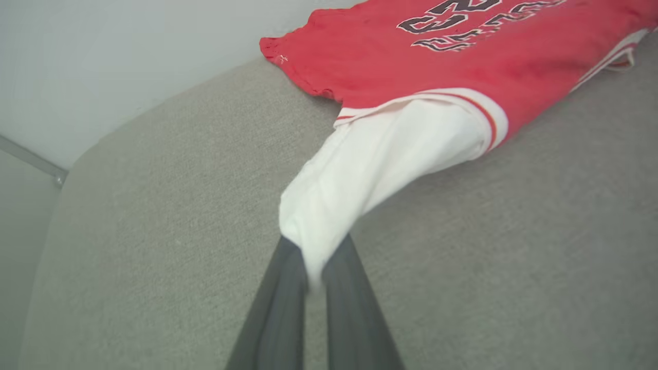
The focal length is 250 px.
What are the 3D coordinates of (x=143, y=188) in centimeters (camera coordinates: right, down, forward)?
(-20.8, 1.2, 27.8)

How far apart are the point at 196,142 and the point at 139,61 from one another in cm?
33.1

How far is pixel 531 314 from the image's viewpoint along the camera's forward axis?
152mm

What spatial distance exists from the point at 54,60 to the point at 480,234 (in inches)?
27.16

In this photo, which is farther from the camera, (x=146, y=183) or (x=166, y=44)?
(x=166, y=44)

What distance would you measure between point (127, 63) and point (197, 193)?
0.411 m

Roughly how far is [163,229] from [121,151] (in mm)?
178

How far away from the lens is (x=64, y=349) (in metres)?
0.203

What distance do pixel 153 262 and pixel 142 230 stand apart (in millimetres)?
43

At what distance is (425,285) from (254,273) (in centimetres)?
12.5

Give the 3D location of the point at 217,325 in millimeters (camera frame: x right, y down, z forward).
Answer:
(-82, 109, 182)

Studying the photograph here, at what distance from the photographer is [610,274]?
0.502 feet

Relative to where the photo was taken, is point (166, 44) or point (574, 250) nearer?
point (574, 250)

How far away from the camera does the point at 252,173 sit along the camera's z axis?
24.6cm

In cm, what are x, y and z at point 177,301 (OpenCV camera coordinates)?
(-12.2, 9.9, 19.8)

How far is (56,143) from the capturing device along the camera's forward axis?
0.525 metres

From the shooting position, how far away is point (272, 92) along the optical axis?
0.312 m

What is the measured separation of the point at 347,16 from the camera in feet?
1.117

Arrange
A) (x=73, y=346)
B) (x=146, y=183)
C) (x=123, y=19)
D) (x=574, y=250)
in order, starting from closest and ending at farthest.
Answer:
(x=574, y=250) < (x=73, y=346) < (x=146, y=183) < (x=123, y=19)

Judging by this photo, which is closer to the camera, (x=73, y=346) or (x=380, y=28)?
(x=73, y=346)

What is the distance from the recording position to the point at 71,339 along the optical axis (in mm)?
206

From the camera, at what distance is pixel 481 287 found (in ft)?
0.536

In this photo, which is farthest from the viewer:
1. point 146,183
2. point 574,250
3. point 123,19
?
point 123,19
